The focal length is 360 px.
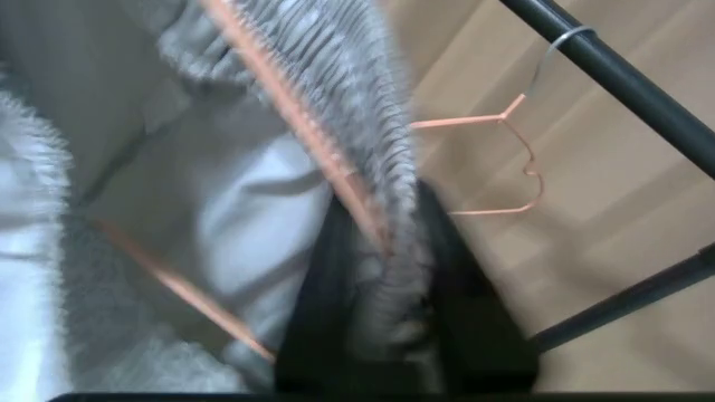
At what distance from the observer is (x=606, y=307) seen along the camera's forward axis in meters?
0.324

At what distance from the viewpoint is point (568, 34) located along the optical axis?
26.1 cm

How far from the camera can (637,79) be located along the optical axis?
24.6 cm

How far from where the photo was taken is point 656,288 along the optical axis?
295mm
